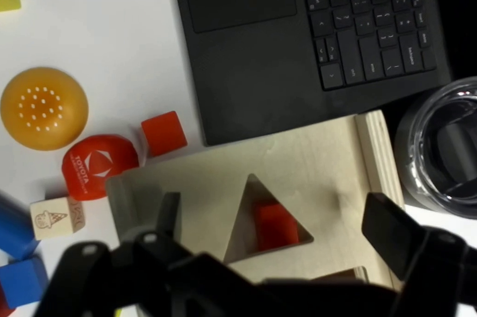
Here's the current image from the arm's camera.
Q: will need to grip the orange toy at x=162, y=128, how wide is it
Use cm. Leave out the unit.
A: 3.0
